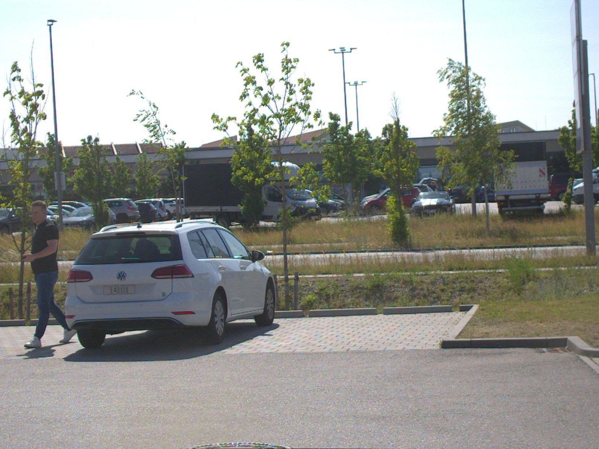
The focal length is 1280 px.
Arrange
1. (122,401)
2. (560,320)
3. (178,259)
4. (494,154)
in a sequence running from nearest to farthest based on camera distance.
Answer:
(122,401) < (178,259) < (560,320) < (494,154)

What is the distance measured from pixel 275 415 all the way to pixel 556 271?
696 inches

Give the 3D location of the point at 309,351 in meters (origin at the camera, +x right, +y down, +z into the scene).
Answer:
(0.11, 1.38, 13.94)

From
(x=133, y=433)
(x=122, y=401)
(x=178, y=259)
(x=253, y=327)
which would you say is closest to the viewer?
(x=133, y=433)

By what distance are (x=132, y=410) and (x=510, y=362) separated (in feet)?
13.4

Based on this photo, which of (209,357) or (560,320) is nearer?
(209,357)

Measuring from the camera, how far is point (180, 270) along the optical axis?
1438 centimetres

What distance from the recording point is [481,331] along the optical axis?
585 inches

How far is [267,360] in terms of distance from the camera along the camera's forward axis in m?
13.2

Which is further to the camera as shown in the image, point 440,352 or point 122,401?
point 440,352

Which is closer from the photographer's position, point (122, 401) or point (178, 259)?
point (122, 401)

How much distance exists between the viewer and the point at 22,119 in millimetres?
24083

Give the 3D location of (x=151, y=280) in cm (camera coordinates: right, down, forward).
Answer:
(-166, 62, 1440)

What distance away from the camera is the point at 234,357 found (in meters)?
13.6

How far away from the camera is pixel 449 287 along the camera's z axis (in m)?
26.3

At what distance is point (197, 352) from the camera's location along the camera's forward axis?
14392mm

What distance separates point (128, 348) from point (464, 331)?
3967 millimetres

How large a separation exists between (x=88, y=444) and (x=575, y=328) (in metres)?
7.65

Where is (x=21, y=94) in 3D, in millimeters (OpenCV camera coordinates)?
(-5379, -2498, 24722)

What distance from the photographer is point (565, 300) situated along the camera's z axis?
62.7ft

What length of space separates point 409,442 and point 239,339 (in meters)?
7.71

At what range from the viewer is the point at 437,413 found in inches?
368

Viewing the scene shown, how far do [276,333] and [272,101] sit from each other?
7.68 meters
